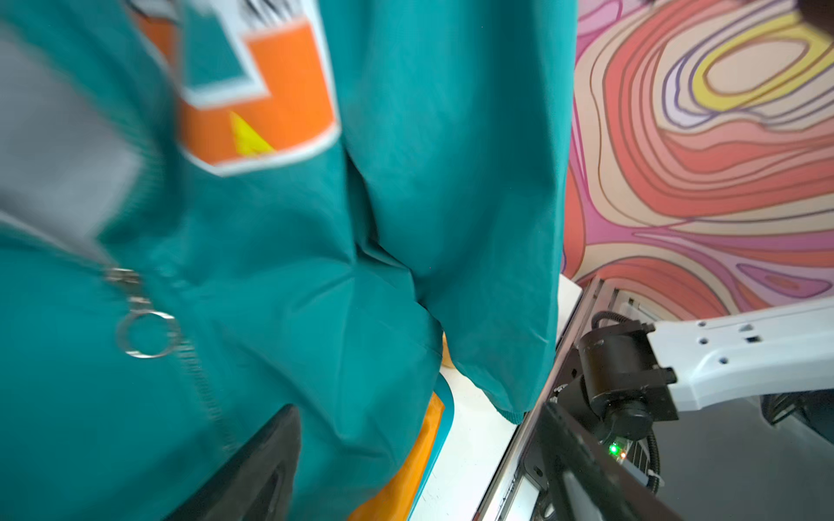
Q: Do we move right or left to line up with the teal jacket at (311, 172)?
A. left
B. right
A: A.
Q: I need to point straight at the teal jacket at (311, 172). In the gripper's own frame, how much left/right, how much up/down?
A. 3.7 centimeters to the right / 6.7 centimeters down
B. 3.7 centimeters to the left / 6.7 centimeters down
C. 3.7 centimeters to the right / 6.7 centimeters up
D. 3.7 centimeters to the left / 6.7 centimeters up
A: D.
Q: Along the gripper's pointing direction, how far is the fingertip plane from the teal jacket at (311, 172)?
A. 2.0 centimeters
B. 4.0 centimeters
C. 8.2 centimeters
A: B.
